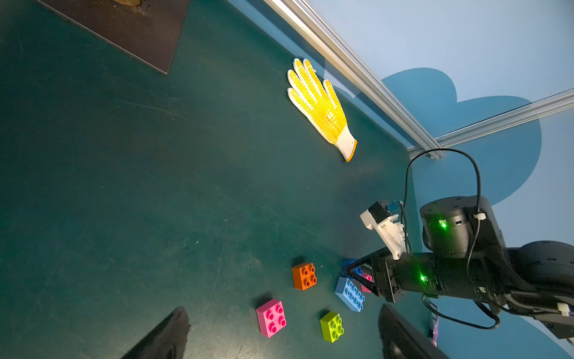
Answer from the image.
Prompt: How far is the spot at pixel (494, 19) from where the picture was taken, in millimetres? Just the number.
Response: 370

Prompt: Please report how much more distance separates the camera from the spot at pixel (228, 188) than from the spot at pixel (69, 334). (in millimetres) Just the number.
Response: 111

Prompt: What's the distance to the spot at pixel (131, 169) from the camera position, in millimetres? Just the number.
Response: 209

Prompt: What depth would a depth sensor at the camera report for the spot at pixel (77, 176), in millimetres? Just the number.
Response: 183

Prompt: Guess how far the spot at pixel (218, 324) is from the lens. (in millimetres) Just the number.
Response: 235

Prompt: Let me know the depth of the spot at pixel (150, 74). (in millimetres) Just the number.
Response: 239

